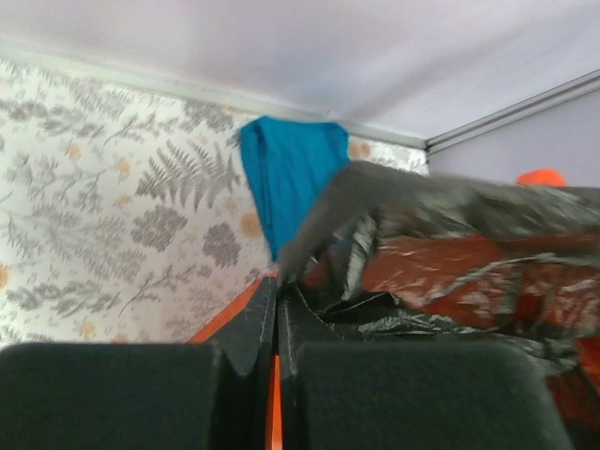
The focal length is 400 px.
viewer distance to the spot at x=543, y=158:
827 millimeters.
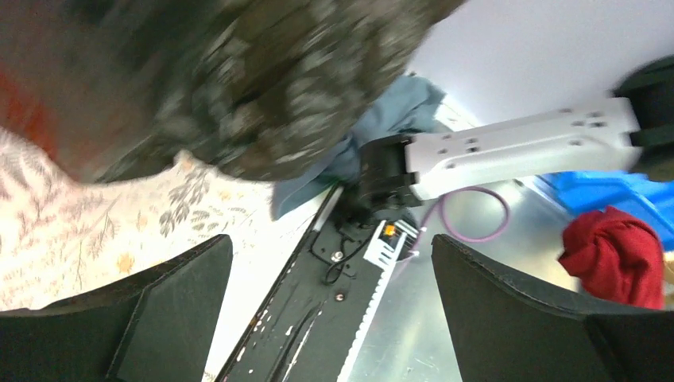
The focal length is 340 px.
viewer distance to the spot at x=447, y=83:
637 millimeters.
